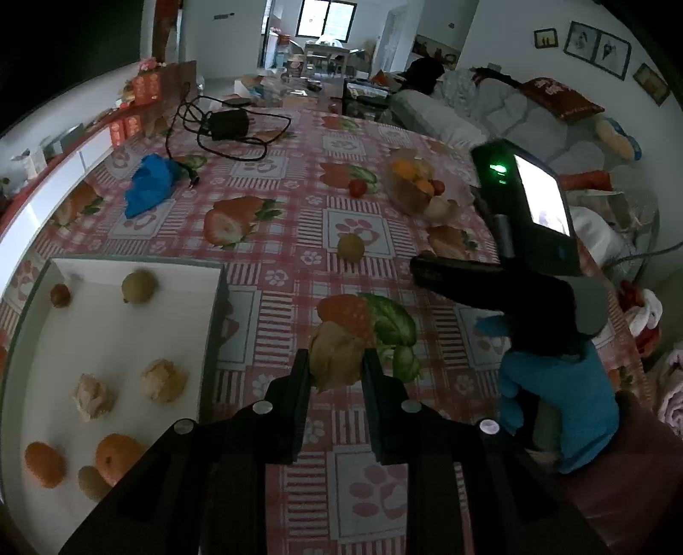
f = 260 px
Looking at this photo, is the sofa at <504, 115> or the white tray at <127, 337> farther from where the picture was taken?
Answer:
the sofa
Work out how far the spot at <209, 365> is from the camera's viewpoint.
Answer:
around 0.144 m
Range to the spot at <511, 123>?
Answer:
around 1.334 m
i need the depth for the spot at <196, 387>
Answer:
around 0.150 m
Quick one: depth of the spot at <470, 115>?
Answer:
around 1.699 m
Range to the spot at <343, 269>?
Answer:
around 0.239 m
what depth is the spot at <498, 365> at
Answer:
around 0.206 m
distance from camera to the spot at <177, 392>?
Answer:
around 0.140 m
